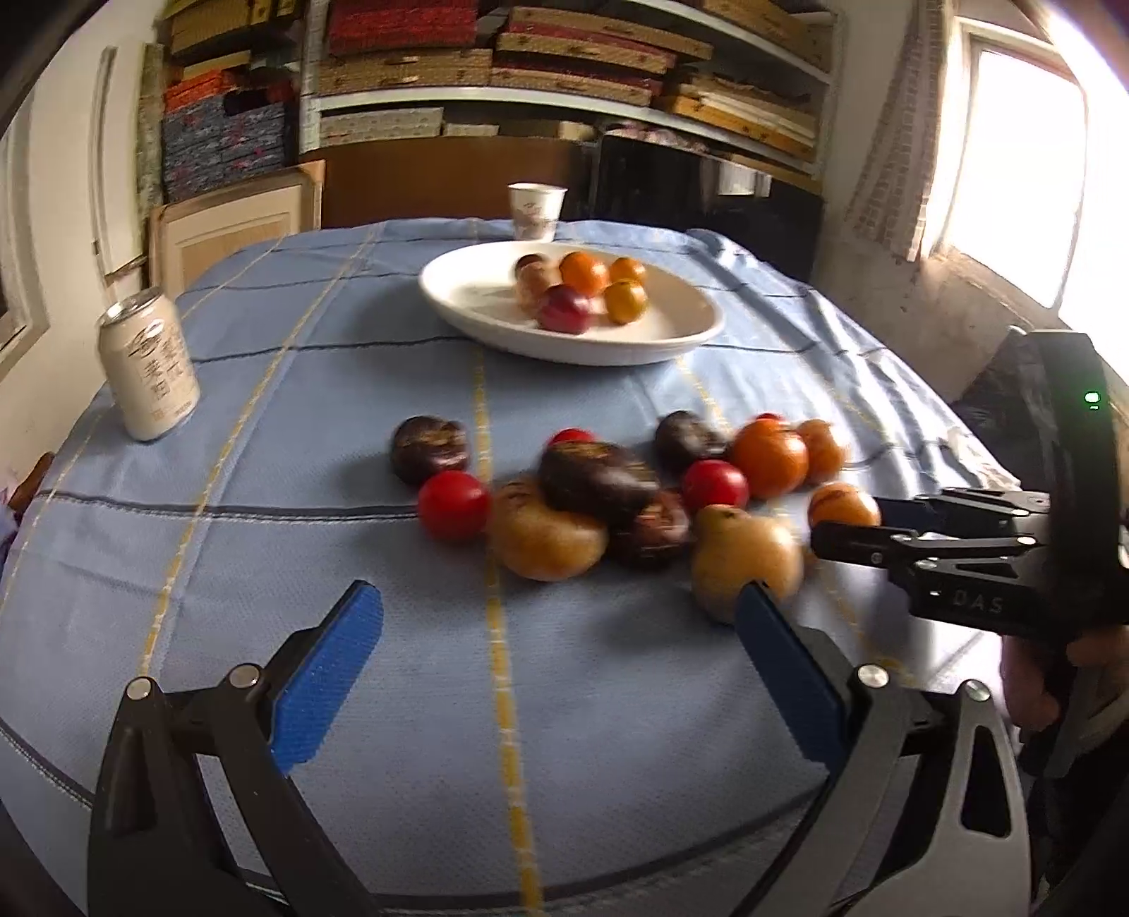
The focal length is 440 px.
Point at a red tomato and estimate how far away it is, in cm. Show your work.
Position in the image: (452, 507)
Edge pixels: (453, 470), (453, 540)
Apparent size = 540 - 470 = 70 px
True size: about 2.9 cm
Depth = focal length * true size / apparent size = 440 * 2.9 / 70 = 18.2 cm
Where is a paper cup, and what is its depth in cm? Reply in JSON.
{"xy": [535, 205], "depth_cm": 50.8}
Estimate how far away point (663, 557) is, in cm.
17.8
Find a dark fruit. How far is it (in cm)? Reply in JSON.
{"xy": [425, 447], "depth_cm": 19.7}
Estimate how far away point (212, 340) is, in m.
0.288
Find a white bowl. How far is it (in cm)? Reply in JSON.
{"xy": [468, 284], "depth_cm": 37.3}
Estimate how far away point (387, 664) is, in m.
0.137
